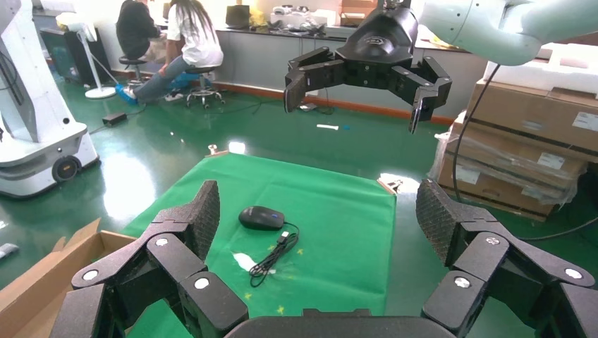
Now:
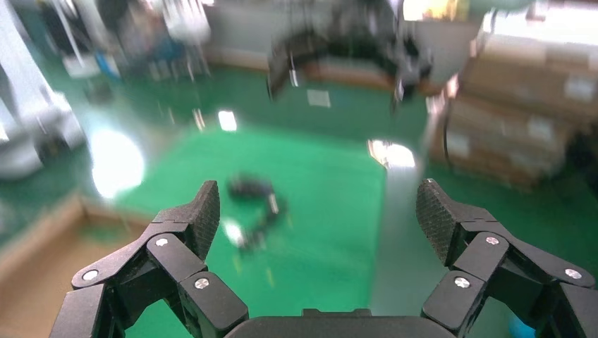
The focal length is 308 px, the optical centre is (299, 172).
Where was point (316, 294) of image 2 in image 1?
hidden
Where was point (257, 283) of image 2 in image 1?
[267, 309]
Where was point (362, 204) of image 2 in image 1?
[372, 230]
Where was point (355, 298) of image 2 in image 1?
hidden
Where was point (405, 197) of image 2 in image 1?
[414, 224]
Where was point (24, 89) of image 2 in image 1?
[45, 114]
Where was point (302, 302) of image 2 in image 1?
hidden
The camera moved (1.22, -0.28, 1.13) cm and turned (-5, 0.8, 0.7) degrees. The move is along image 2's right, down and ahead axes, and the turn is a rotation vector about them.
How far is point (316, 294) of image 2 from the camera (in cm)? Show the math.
Match in image 1: hidden, so can't triangulate
Depth by eye ≈ 49.0 cm
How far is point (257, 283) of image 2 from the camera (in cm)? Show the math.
Match in image 1: (267, 309)
Lens distortion: small
Corrected for the turn = (267, 309) rotated by (5, -0.8, -0.7) degrees = (265, 278)
Parallax in x = 265 − 257 = 8 px, too small to triangulate
Depth by eye ≈ 50.0 cm
